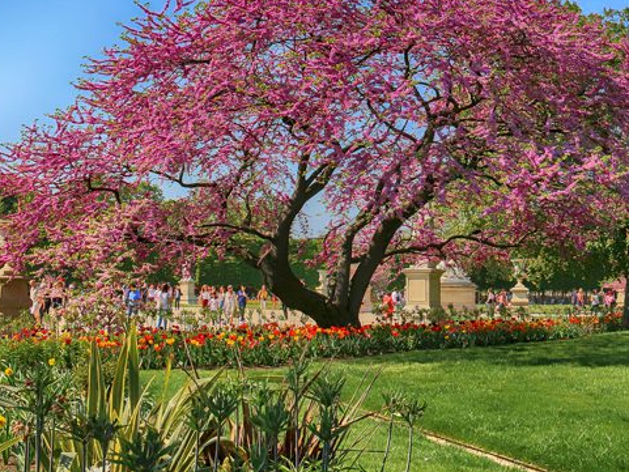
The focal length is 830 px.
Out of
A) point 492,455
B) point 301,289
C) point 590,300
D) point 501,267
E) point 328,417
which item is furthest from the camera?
point 590,300

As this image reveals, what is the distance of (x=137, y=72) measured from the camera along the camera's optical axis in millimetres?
15018

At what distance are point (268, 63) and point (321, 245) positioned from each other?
5974mm

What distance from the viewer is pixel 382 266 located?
2232cm

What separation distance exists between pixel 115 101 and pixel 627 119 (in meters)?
9.33

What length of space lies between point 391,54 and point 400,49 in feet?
1.74

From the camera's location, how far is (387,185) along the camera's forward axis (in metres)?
13.8

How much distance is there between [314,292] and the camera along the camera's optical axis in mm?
17192

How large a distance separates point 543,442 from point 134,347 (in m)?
4.86

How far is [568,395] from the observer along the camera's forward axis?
10.5m

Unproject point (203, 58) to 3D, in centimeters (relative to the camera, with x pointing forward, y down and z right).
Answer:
(1504, -319, -198)

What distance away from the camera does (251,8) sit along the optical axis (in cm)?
1408

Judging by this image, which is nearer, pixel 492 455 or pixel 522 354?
pixel 492 455

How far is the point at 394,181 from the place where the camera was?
13784mm

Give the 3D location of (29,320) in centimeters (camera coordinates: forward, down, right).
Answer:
(1586, 155, -522)

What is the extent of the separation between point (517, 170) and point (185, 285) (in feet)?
118

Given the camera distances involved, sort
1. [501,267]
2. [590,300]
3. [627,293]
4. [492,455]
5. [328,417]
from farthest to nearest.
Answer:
[590,300] > [627,293] > [501,267] > [492,455] > [328,417]

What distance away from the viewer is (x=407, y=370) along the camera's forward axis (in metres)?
12.4

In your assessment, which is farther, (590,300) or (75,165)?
(590,300)

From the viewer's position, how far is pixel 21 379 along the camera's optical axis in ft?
14.3

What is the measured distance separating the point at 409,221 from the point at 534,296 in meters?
49.8

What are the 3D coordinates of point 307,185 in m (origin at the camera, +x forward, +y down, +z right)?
(16.48, -1.01, -0.12)
